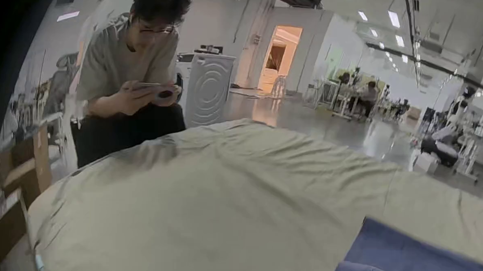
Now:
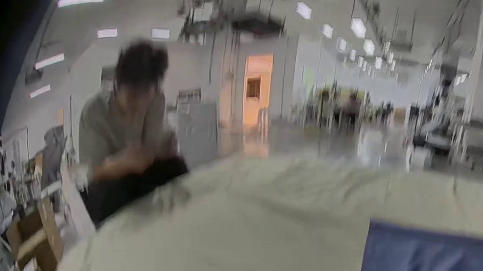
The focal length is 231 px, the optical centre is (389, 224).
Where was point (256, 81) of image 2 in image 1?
[280, 49]
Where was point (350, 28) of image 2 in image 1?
[388, 17]
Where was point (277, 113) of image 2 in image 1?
[293, 85]
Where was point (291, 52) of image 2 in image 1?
[322, 28]
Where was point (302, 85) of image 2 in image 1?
[325, 64]
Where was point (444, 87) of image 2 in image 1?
[465, 97]
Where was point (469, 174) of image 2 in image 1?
[473, 190]
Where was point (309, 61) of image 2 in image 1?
[337, 42]
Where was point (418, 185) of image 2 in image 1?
[422, 191]
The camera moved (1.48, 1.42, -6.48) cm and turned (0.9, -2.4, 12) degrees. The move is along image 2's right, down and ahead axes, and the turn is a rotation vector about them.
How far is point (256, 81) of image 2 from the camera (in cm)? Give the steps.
Same point in image 1: (280, 49)
Lens distortion: too large to triangulate
Estimated depth ≈ 562.8 cm
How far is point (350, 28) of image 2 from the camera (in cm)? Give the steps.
Same point in image 1: (388, 17)
Lens distortion: too large to triangulate
Estimated depth ≈ 570.9 cm
